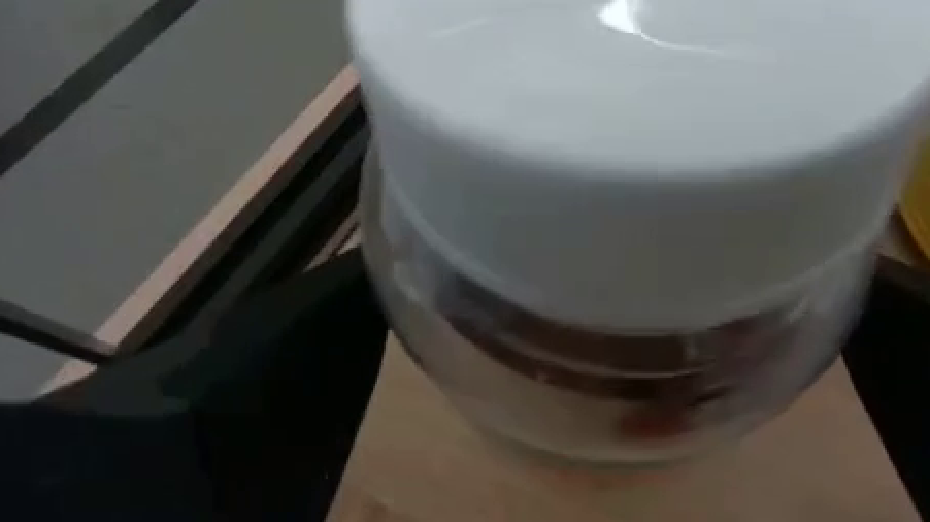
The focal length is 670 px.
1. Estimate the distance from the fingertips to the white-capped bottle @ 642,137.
5.8 centimetres.
